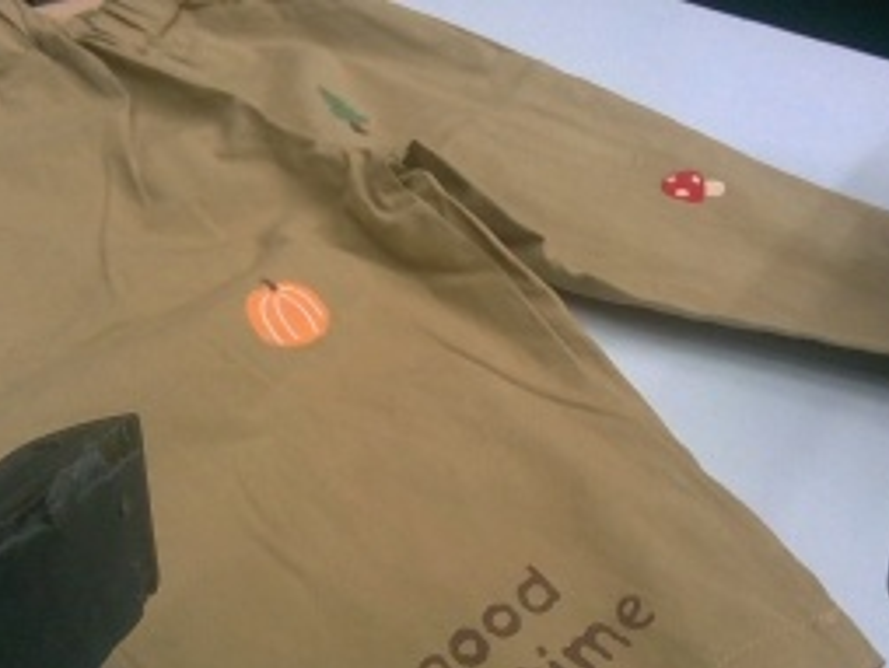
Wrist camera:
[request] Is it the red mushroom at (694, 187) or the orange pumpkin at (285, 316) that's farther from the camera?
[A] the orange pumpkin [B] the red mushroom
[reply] B
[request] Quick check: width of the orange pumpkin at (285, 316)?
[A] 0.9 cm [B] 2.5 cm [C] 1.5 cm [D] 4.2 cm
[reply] B
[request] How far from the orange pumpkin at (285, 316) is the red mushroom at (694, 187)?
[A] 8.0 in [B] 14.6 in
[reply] A
